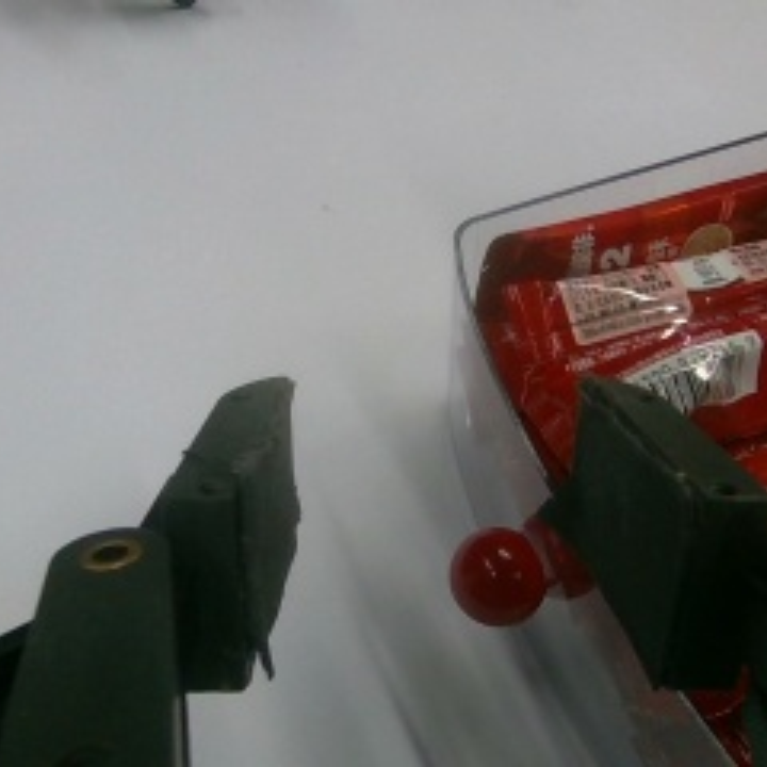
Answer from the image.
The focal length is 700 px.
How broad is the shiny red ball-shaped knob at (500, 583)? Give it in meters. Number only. 0.016
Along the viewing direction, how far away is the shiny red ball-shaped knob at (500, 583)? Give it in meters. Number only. 0.119
